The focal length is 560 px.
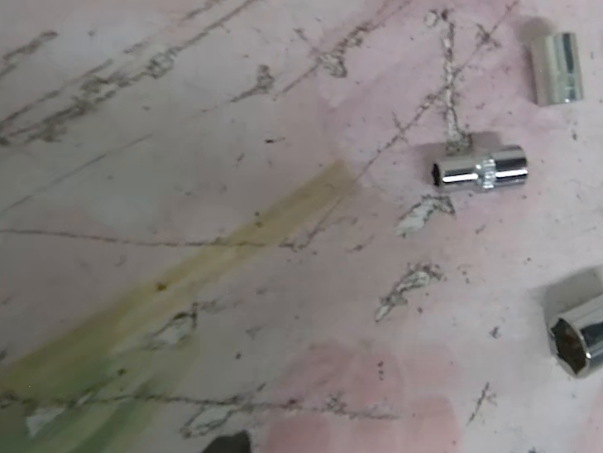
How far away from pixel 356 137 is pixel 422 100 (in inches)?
0.83

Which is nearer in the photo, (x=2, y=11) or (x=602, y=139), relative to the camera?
(x=2, y=11)

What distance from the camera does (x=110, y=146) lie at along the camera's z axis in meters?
0.134

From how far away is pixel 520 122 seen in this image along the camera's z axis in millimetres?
152

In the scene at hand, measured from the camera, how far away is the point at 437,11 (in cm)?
14.5

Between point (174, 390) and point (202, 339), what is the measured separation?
0.037 ft

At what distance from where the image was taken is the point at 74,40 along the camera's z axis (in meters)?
0.131

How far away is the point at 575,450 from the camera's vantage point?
162mm

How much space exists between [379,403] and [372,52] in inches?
3.36

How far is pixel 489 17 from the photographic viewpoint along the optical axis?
148 mm

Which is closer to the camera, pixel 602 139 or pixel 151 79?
pixel 151 79

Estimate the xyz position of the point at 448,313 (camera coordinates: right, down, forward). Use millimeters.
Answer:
(41, 22, 151)

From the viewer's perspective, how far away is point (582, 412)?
0.530 feet

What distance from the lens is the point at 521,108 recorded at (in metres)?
0.152

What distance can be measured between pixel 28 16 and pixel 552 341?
0.500 feet

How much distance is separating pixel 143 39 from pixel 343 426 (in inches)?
3.89

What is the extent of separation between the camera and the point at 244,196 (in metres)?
0.140

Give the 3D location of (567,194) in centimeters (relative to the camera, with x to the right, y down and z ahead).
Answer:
(8.1, -0.9, 15.6)

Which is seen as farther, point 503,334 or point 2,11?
point 503,334

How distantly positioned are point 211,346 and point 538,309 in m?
0.090

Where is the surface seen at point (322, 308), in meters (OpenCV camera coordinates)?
(0.007, 0.018, 0.145)
